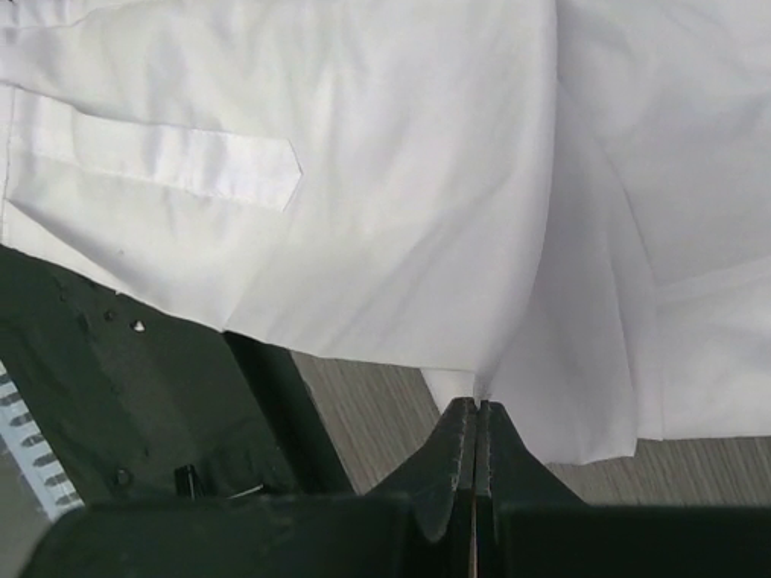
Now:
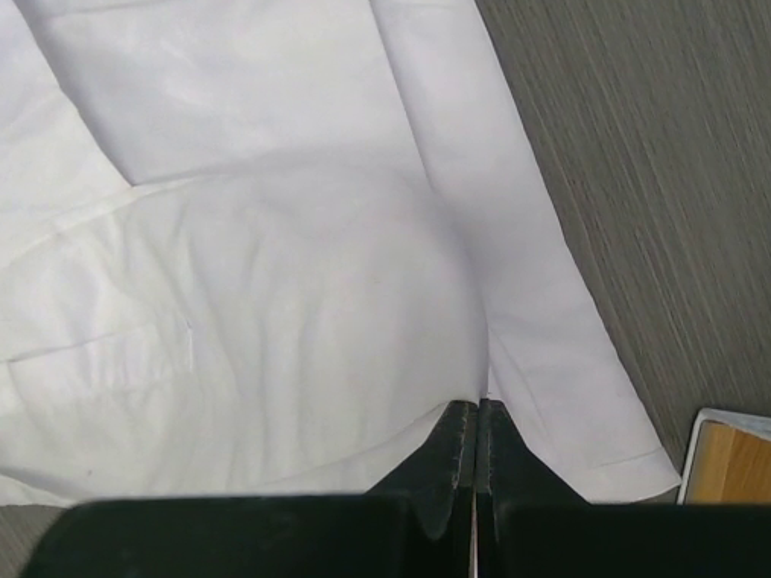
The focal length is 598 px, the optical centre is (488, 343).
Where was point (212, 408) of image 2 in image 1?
out of view
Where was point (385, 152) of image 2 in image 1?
out of view
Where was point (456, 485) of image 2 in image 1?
on the gripper
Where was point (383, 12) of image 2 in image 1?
out of view
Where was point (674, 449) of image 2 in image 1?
out of view
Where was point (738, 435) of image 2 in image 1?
out of view
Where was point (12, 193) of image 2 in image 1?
out of view
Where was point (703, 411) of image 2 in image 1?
out of view
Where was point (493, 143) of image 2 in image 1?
out of view
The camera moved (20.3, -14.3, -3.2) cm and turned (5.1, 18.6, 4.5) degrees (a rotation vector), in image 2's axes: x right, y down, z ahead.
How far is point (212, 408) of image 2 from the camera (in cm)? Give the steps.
Match in image 1: out of view, so can't triangulate
Depth ≈ 29.2 cm
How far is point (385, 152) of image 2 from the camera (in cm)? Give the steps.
Match in image 1: out of view, so can't triangulate
Depth ≈ 30.3 cm
